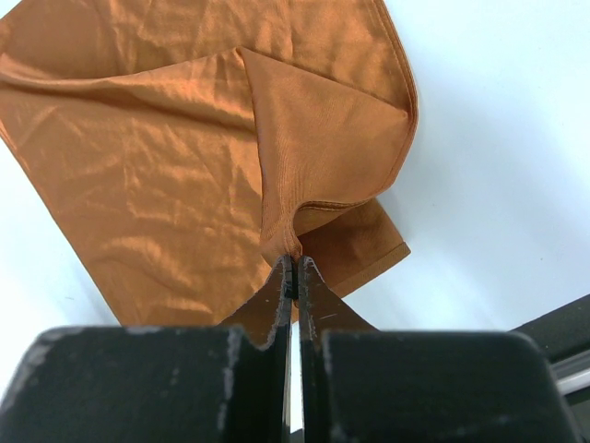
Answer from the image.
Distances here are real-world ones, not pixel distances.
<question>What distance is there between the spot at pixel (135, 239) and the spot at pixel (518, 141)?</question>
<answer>The direct distance between the spot at pixel (135, 239) and the spot at pixel (518, 141) works out to 36.1 centimeters.</answer>
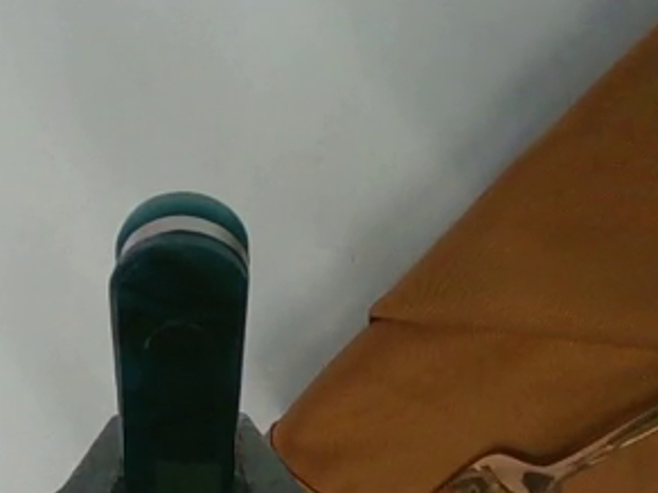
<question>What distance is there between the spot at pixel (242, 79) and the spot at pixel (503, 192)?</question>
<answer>The direct distance between the spot at pixel (242, 79) and the spot at pixel (503, 192) works out to 8.2 centimeters.</answer>
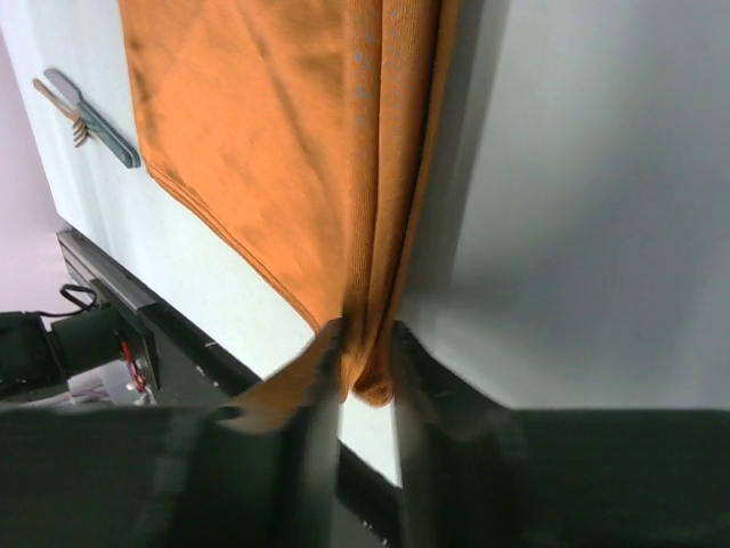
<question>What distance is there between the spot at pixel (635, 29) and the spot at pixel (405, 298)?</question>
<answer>The direct distance between the spot at pixel (635, 29) and the spot at pixel (405, 298) works out to 9.8 centimeters.</answer>
